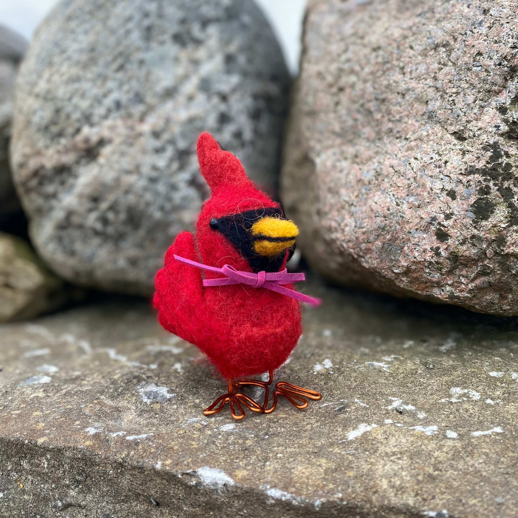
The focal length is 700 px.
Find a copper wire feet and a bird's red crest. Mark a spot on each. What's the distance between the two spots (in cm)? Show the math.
Copper wire feet: at (253, 405), depth ≈ 24.6 cm
Bird's red crest: at (218, 164), depth ≈ 25.0 cm
Difference in the image plane ≈ 8.6 cm
Depth difference = 25.0 − 24.6 = 0.4 cm
Straight-line distance = √(difference in the image plane² + depth difference²) = √(8.6² + 0.4²) = 8.6 cm
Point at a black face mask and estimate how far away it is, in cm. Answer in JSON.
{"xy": [246, 237], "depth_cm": 23.4}
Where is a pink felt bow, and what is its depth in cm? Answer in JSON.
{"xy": [255, 280], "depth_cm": 23.7}
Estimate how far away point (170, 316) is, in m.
0.251
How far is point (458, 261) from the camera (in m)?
0.250
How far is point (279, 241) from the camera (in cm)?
23.1
